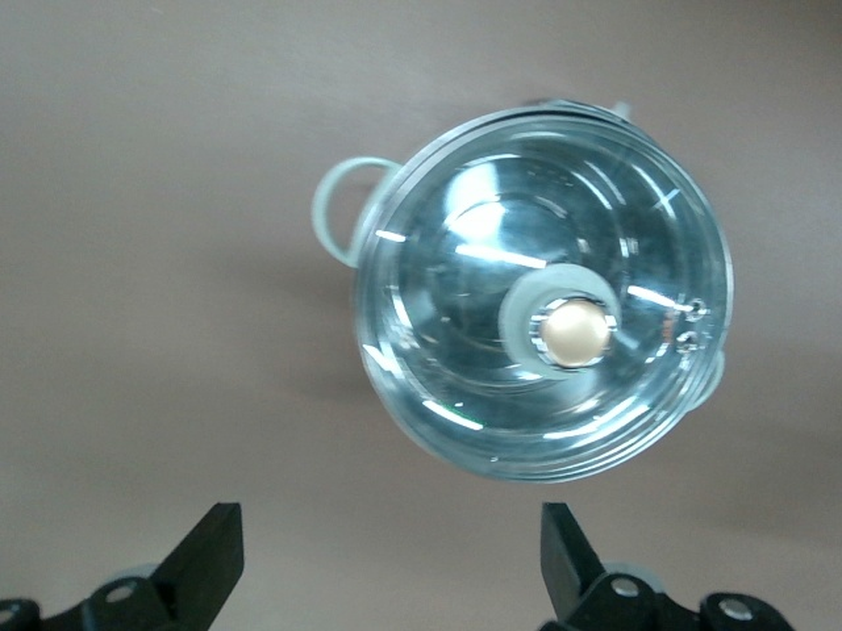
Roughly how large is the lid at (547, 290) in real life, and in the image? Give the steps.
Real size ≈ 24.4 cm
Opposite edges: (367, 366), (714, 221)
Size in the image = √((714 − 367)² + (366 − 221)²) = 376 px
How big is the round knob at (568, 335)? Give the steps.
Real size ≈ 3.6 cm
Opposite edges: (544, 345), (606, 320)
Size in the image = √((606 − 544)² + (345 − 320)²) = 67 px
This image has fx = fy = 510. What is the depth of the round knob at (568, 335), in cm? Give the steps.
Distance from the camera = focal length × real size / size in the image = 510 × 3.6 / 67 = 27.4 cm
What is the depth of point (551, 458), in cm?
37.2
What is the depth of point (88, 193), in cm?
42.3
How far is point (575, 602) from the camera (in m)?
0.114
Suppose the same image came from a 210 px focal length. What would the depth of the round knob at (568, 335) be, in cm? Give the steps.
Distance from the camera = focal length × real size / size in the image = 210 × 3.6 / 67 = 11.3 cm
